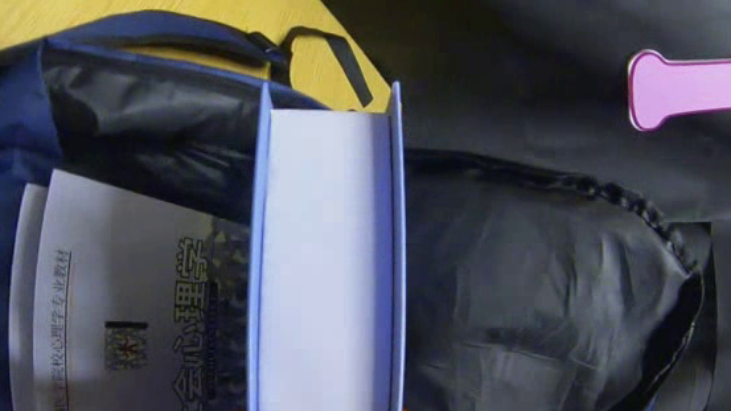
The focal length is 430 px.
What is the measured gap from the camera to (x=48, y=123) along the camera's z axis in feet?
0.465

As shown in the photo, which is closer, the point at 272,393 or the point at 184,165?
the point at 272,393

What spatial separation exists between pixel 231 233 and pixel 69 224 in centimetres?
10.1

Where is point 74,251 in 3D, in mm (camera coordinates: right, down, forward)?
(-124, 20, 147)

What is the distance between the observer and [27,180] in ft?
0.458

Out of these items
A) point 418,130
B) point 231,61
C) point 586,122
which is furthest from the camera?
point 418,130

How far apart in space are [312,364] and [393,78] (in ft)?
1.888

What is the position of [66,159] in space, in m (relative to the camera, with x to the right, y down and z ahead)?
(-0.138, -0.028, 0.159)

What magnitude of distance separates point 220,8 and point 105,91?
0.204m

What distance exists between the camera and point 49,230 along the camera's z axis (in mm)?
138

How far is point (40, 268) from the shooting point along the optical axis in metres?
0.131

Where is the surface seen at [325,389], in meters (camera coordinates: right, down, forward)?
(-0.010, 0.055, 0.101)

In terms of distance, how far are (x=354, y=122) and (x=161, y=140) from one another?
0.133m

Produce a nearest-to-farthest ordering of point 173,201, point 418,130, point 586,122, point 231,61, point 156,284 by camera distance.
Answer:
1. point 156,284
2. point 173,201
3. point 231,61
4. point 586,122
5. point 418,130

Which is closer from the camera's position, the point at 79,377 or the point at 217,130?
the point at 79,377

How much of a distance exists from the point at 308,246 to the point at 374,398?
0.051 metres

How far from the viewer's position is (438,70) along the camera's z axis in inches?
22.09

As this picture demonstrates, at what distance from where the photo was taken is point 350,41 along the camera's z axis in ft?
1.750

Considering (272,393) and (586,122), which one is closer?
(272,393)

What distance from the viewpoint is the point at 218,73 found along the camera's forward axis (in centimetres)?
20.7

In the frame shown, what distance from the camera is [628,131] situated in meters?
0.545

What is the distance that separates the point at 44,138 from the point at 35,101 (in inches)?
0.79

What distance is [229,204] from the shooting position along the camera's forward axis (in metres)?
0.243
